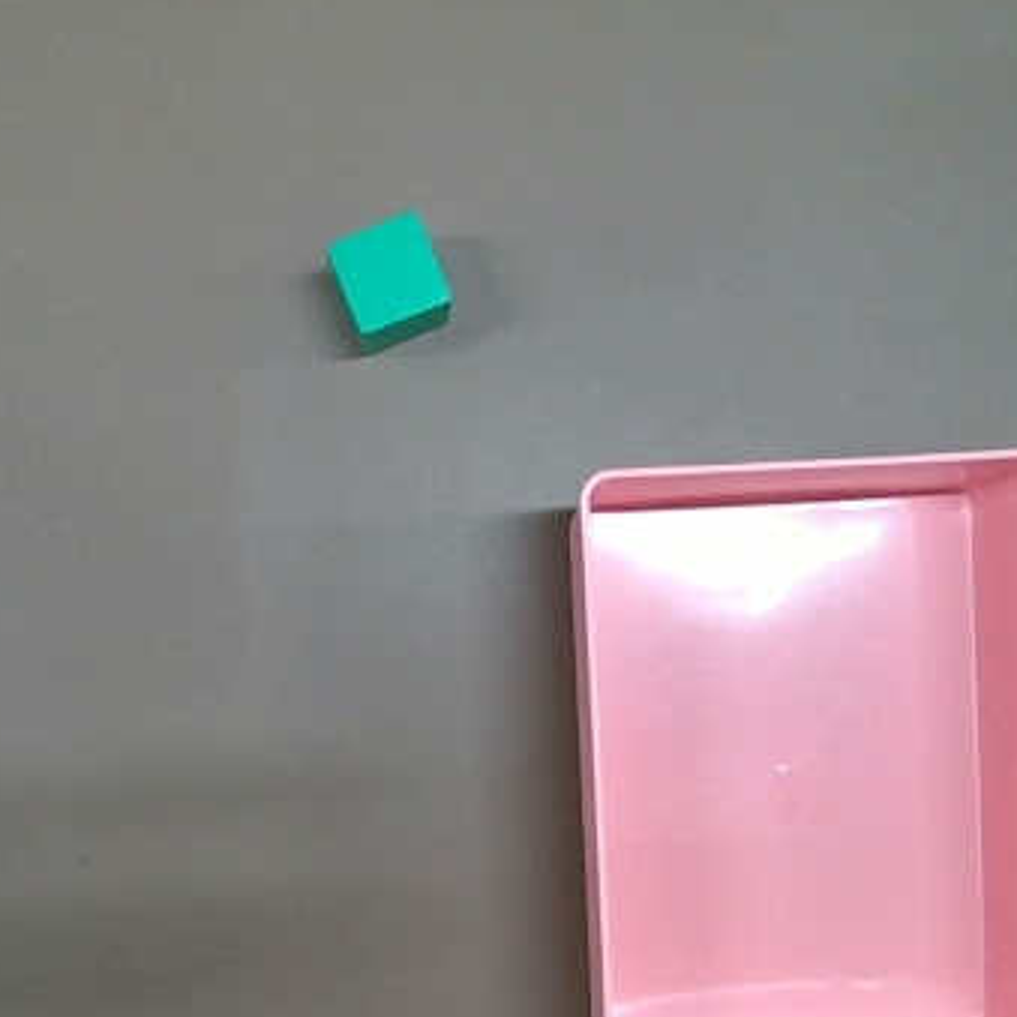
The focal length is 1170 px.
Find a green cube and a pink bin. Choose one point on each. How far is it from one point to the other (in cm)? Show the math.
Green cube: pixel (385, 265), depth: about 58.2 cm
Pink bin: pixel (838, 655), depth: about 64.0 cm
Offset across the image: about 31.6 cm
Depth offset = 64.0 - 58.2 = 5.8 cm
Total distance = sqrt(offset across the image^2 + depth offset^2) = sqrt(31.6^2 + 5.8^2) = 32.1 cm
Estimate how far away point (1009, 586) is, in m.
0.61
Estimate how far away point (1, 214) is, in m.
0.62
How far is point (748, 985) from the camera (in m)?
0.65
